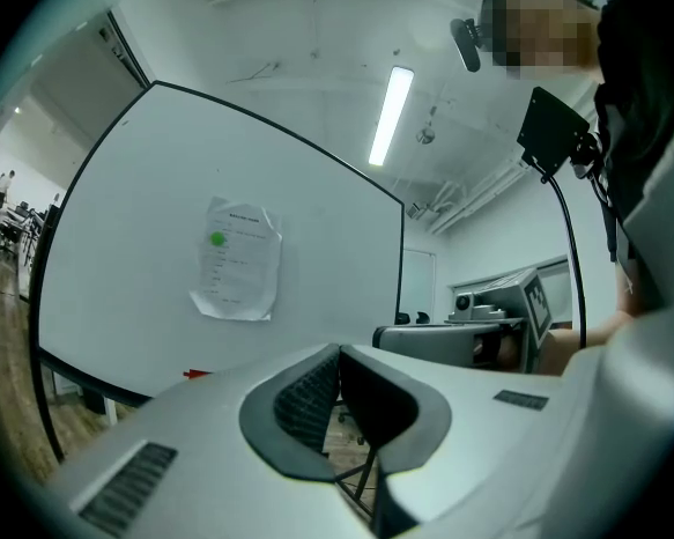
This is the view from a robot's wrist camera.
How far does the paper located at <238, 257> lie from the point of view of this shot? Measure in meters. ~0.401 m.
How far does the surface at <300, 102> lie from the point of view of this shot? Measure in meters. ~1.785 m.
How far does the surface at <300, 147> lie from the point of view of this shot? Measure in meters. ~0.523 m.
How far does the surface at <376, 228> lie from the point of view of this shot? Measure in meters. ~0.692 m.
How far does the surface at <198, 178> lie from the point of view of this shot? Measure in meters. ~0.348 m.
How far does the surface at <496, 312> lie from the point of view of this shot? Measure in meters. ~0.126 m.
